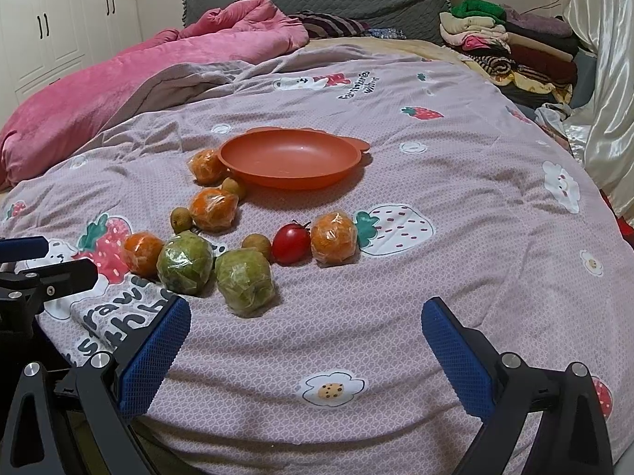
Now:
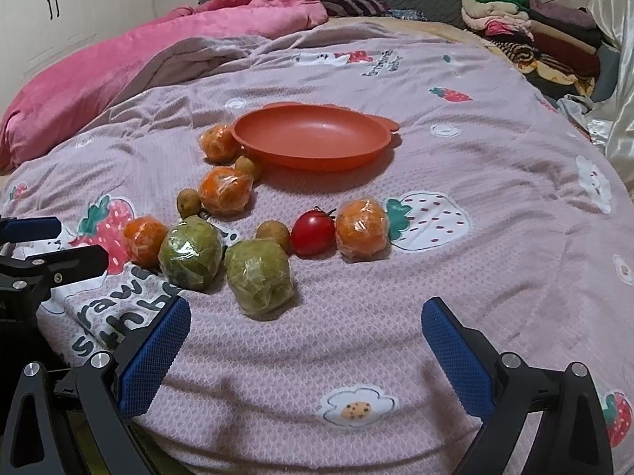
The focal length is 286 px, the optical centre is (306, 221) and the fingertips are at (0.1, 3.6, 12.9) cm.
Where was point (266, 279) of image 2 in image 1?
[251, 281]
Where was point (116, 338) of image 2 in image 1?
[120, 337]
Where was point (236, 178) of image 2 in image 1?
[223, 197]
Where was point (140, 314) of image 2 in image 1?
[141, 315]
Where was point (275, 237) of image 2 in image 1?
[257, 247]
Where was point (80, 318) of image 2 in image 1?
[86, 320]
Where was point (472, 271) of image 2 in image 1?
[433, 271]
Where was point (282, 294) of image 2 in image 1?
[264, 294]
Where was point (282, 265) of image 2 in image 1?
[264, 269]
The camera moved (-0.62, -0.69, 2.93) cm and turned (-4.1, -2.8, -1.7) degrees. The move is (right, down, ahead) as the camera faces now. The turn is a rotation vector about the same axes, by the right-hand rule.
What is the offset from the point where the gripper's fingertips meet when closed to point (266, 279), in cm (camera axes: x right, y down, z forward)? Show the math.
Same point in image 1: (251, 281)
Lens distortion: small
Corrected for the turn = (251, 281) rotated by (4.1, 2.8, 1.7) degrees = (265, 258)
Disparity in y = 258 - 279 = -21 px
Pixels from centre = 258 - 221 = 37 px
Depth = (focal length * move down - pixels from centre * move ahead) / disparity = (286 * (-0.69) - 37 * 2.93) / (-21) = (-197.34 - 108.41) / (-21) = -305.75 / (-21) = 14.6 cm
Right of the camera = (x - centre x) * depth / focal length = (266 - 306) * 14.6 / 286 = -2.0 cm
Down from the camera = (y - centre y) * depth / focal length = (279 - 221) * 14.6 / 286 = 3.0 cm
From the fingertips = (right, down, depth) - fingertips = (-2.0, 3.0, 14.6) - (0.1, 3.6, 12.9) = (-2.1, -0.6, 1.7) cm
If I closed now, would that point be between the fingertips? no
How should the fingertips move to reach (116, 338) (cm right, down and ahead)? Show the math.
Same point in image 1: (120, 337)
Lens distortion: large, but it has little effect on this depth
Corrected for the turn = (120, 337) rotated by (4.1, 2.8, 1.7) degrees = (141, 306)
Disparity in y = 306 - 338 = -32 px
Pixels from centre = 306 - 221 = 85 px
Depth = (focal length * move down - pixels from centre * move ahead) / disparity = (286 * (-0.69) - 85 * 2.93) / (-32) = (-197.34 - 249.05) / (-32) = -446.39 / (-32) = 13.9 cm
Right of the camera ~ -11.9 cm
Down from the camera ~ 7.4 cm
From the fingertips = (right, down, depth) - fingertips = (-11.9, 7.4, 13.9) - (0.1, 3.6, 12.9) = (-12.0, 3.8, 1.0) cm
If I closed now, would that point be between the fingertips? no
